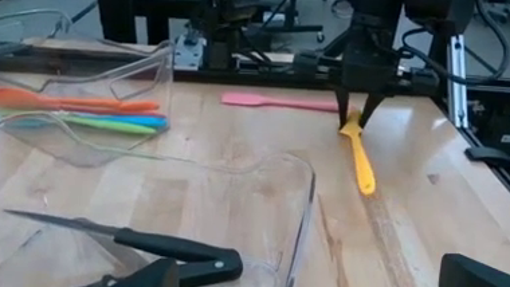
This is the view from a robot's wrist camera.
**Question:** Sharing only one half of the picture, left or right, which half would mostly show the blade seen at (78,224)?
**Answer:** Left.

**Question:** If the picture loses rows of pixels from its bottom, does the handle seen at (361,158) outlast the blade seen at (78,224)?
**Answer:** Yes.

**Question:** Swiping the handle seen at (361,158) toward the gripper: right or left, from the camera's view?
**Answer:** Left.

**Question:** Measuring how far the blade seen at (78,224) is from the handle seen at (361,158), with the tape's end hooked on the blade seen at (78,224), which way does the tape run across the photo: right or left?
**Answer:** Right.

